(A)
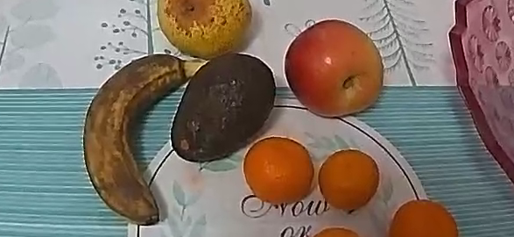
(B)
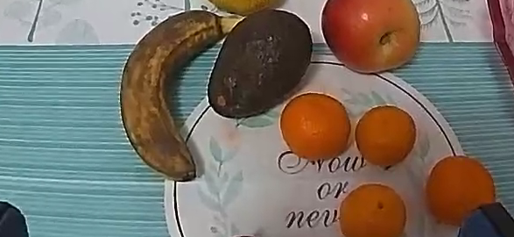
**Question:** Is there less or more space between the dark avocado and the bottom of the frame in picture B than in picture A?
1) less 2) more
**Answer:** 2) more

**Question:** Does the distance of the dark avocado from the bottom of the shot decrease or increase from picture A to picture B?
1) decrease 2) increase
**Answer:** 2) increase

